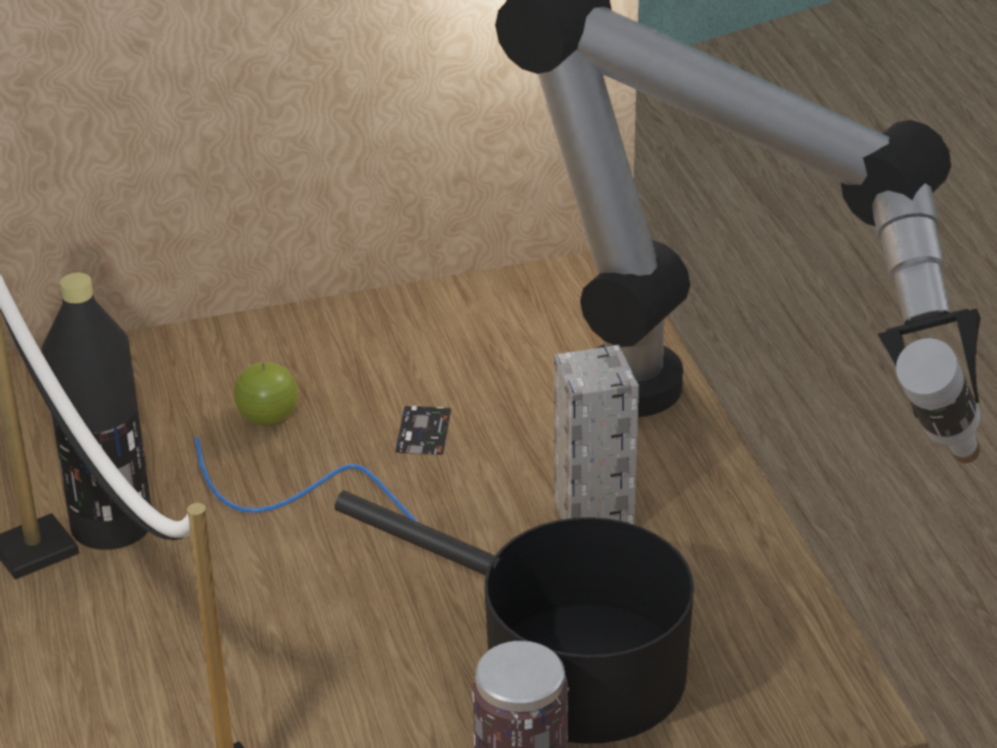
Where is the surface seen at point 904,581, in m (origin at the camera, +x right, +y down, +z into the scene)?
(0.659, 0.338, 3.662)

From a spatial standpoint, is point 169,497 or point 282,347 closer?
point 169,497

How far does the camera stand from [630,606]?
227.2 centimetres

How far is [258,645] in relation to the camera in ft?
7.38

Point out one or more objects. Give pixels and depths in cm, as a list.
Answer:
- bottle (941,396): 223.2 cm
- box (595,434): 229.4 cm

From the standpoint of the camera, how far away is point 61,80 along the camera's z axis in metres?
2.48

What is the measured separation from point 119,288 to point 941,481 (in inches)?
68.21

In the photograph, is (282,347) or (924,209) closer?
(924,209)

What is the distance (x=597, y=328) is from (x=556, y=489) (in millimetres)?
205

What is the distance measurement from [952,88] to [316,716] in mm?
3190

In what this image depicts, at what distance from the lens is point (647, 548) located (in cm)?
221.7

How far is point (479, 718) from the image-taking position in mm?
2024

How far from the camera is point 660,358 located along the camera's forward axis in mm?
2544

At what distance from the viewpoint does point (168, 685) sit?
7.240 feet

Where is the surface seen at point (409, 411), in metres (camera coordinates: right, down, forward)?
(-0.101, 0.043, 2.558)

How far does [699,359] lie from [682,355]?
153.4cm

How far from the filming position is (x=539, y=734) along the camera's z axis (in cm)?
201.2

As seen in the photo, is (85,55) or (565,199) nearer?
(85,55)
